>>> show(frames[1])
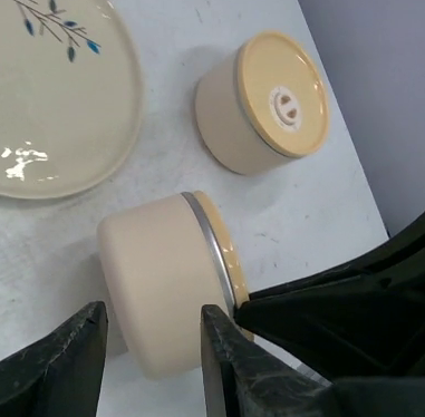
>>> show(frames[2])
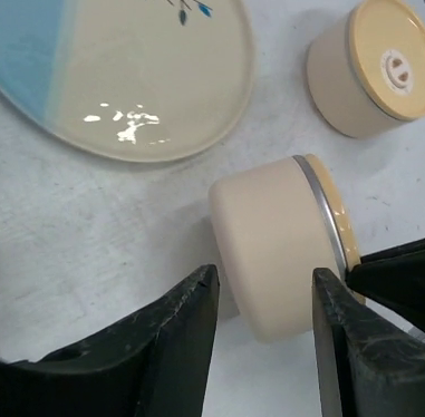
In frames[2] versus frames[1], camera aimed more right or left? left
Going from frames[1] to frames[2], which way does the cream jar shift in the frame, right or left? right
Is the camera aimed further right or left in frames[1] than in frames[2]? right
